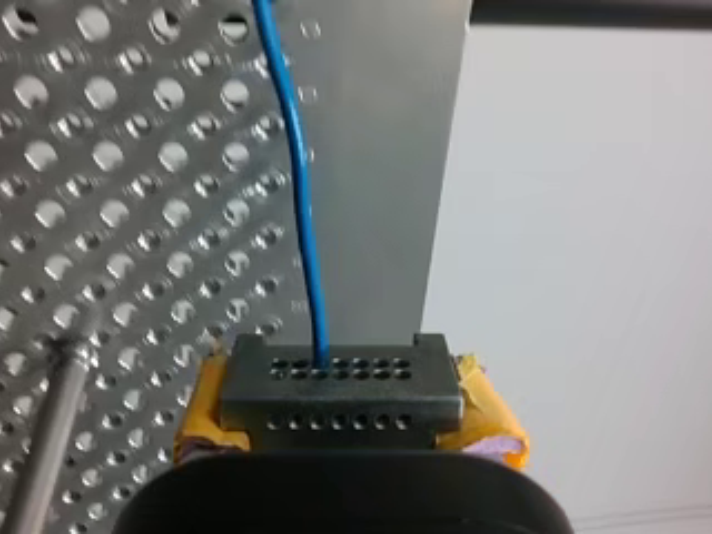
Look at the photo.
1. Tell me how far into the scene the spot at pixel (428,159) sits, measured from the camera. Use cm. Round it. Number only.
23
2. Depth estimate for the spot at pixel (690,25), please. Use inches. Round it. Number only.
10
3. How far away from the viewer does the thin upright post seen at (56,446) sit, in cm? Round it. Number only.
20
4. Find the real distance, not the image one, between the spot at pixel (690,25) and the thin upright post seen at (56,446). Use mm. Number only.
266
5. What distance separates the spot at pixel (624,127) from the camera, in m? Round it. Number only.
0.98
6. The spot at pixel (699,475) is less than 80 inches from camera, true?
Yes
